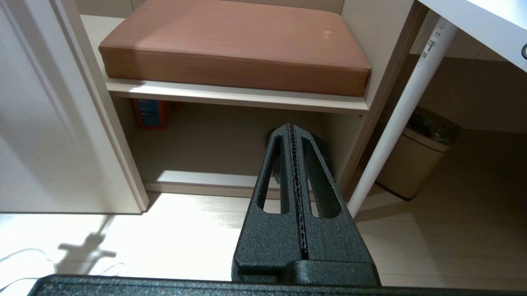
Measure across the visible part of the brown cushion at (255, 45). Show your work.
True size ≈ 65.8 cm
Opposite edges: (109, 34), (363, 54)
Apparent size = √((363 - 109)² + (54 - 34)²) = 255 px
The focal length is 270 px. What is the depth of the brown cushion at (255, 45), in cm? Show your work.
Distance from the camera = focal length × true size / apparent size = 270 × 65.8 / 255 = 69.7 cm
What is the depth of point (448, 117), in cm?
135.3
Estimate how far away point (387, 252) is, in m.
0.86
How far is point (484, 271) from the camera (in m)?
0.83
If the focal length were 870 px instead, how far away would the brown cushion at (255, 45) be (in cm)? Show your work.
Distance from the camera = focal length × true size / apparent size = 870 × 65.8 / 255 = 224.5 cm
